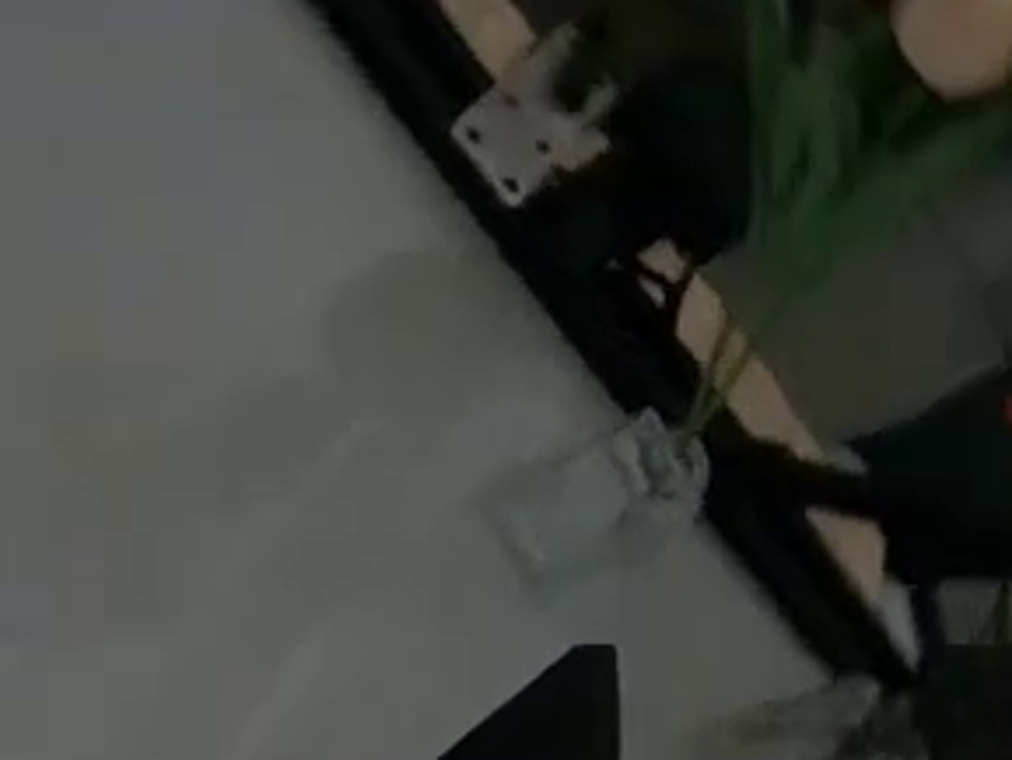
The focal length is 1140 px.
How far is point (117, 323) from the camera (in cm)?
39.2
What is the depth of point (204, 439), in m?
0.405
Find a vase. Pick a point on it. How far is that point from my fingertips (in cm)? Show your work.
Where the fingertips would meet: pixel (777, 698), depth ~ 11.0 cm
Vase: pixel (590, 506), depth ~ 48.9 cm
Ahead = object depth - fingertip depth = 48.9 - 11.0 = 37.9 cm
Right of the fingertips ~ -4.6 cm
Down from the fingertips ~ -1.6 cm
Distance = sqrt(ahead**2 + right**2 + down**2) = sqrt(37.9**2 + (-4.6)**2 + (-1.6)**2) = 38.2 cm
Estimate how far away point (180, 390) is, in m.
0.405
